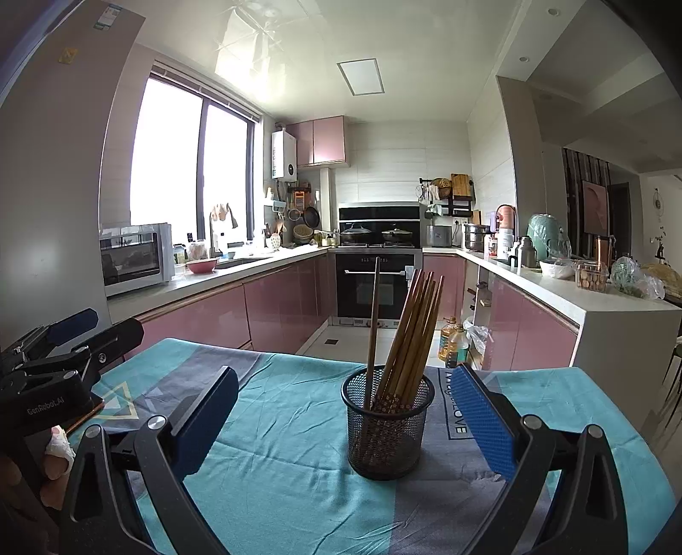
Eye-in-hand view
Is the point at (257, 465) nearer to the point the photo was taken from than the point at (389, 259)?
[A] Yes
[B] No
A
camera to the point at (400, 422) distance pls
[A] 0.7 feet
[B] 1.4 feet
A
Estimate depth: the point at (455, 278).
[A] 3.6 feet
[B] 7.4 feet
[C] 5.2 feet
B
